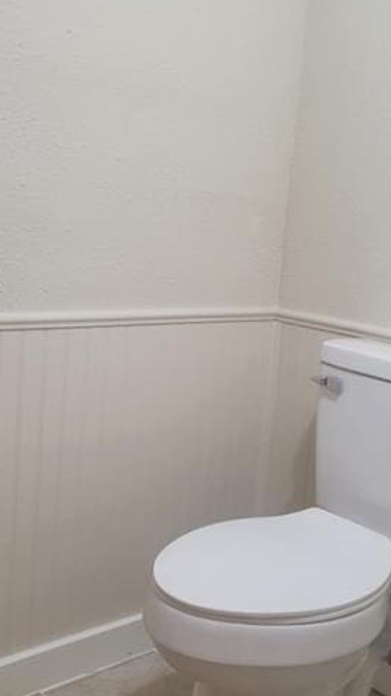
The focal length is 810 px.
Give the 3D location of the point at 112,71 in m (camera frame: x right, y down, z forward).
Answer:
(-0.17, -0.57, 1.68)

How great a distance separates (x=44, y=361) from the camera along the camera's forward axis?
168 centimetres

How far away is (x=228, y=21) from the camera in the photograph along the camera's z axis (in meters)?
1.86

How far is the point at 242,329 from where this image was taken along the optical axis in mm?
2060

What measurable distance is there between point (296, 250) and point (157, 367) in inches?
19.4

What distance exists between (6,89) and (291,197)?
83 cm

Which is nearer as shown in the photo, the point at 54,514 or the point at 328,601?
the point at 328,601

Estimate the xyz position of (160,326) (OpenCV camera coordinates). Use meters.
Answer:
(-0.08, -0.05, 1.88)

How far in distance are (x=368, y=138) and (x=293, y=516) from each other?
2.88 ft

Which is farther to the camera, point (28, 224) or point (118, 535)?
point (118, 535)

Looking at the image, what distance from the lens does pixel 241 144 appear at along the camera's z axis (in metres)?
1.95

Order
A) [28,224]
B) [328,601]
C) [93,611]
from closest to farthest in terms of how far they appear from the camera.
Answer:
[328,601] → [28,224] → [93,611]

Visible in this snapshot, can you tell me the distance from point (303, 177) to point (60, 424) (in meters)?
0.88

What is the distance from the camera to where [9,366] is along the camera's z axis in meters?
1.62

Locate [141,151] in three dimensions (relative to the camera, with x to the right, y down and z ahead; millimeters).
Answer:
(-119, -429, 1762)

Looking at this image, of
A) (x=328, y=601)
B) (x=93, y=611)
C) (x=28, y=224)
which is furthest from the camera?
(x=93, y=611)

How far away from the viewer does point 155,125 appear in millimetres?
1775

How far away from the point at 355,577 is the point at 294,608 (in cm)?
18

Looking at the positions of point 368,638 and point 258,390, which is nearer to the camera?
point 368,638

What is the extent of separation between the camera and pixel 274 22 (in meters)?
1.95

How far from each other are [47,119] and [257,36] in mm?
622

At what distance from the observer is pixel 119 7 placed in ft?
5.45

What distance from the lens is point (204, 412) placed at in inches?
79.5
